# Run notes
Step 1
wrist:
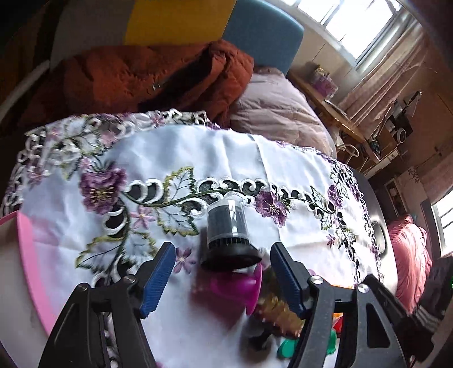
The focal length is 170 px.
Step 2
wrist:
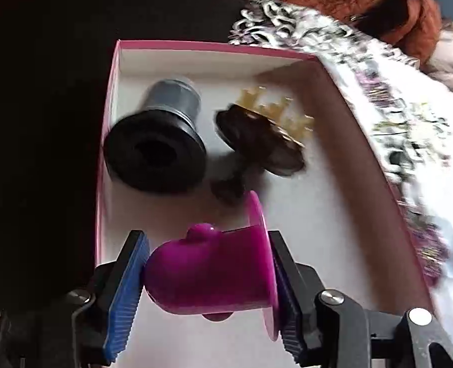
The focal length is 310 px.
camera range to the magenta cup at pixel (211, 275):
3.8 inches
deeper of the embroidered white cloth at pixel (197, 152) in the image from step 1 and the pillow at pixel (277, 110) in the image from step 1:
The pillow
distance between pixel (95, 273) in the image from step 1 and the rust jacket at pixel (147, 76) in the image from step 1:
17.7 inches
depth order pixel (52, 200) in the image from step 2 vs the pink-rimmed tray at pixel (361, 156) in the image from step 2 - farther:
The pink-rimmed tray at pixel (361, 156) in the image from step 2
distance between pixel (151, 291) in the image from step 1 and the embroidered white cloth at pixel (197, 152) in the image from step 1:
8.1 inches
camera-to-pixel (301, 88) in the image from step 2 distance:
10.9 inches
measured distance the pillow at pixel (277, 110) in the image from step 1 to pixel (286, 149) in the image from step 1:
6.9 inches
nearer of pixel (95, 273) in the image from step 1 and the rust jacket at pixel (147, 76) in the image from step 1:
Pixel (95, 273) in the image from step 1
